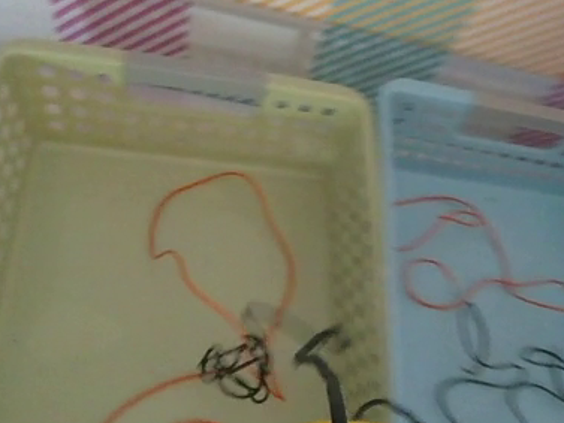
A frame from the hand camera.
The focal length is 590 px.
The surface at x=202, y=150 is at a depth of 39.9 centimetres.
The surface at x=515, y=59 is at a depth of 40.0 centimetres.
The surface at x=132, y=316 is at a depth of 35.2 centimetres.
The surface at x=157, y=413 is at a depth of 32.9 centimetres.
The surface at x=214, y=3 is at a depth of 38.7 centimetres.
